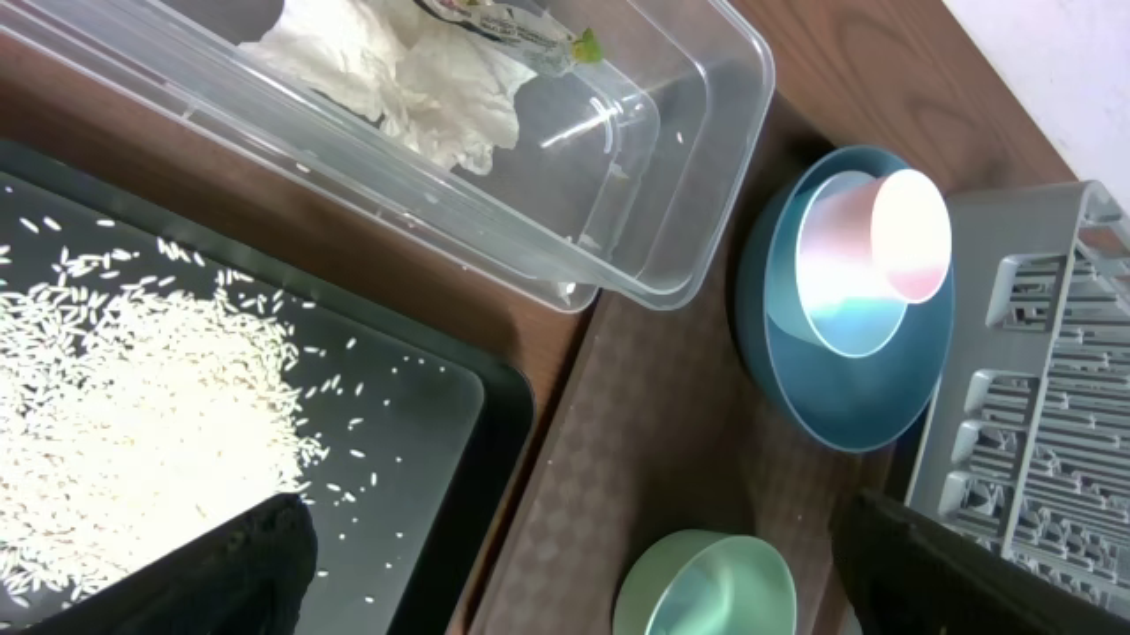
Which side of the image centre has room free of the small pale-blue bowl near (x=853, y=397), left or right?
left
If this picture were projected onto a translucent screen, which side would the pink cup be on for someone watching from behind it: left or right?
left
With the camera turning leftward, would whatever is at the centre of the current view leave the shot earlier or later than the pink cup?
later
